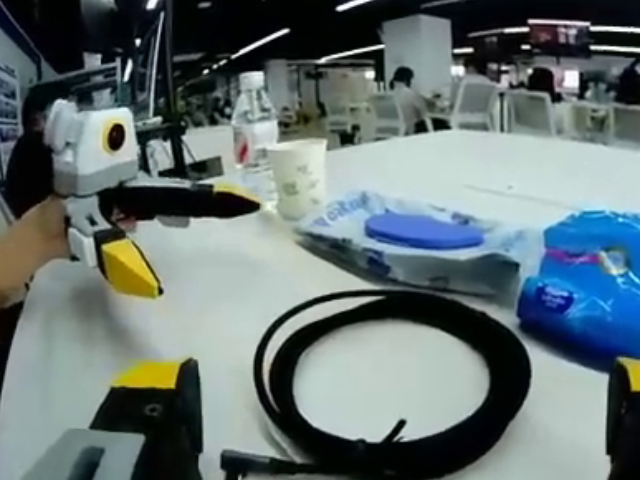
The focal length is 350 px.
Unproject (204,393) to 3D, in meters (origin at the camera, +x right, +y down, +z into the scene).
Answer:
(-0.068, 0.084, 0.175)

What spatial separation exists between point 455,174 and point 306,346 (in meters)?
0.429

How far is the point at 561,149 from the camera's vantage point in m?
0.650

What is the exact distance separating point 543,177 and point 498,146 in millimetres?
311

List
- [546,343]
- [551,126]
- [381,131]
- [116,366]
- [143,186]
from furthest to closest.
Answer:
1. [381,131]
2. [551,126]
3. [143,186]
4. [116,366]
5. [546,343]

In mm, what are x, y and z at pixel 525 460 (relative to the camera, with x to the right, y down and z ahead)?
(76, 94, 104)

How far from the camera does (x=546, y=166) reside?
1.694 feet

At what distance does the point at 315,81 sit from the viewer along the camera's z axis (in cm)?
514.3

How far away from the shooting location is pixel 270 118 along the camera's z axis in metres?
0.419

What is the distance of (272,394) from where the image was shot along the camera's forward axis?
0.152 meters

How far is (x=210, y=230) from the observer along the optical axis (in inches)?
16.22

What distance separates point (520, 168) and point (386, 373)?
0.502m

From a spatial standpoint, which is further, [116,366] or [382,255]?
[382,255]

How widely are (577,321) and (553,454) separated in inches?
2.89

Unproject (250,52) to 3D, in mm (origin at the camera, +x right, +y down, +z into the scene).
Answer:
(-1255, -2944, 5000)

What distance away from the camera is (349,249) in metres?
0.282

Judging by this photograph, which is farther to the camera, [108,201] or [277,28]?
[277,28]

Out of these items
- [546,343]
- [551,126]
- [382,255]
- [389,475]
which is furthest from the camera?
[551,126]

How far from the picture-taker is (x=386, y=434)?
13.7 cm

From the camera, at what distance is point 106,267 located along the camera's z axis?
0.494 feet

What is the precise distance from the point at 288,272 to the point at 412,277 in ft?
0.344

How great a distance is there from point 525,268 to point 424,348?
3.05 inches

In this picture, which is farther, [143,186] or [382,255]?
[143,186]
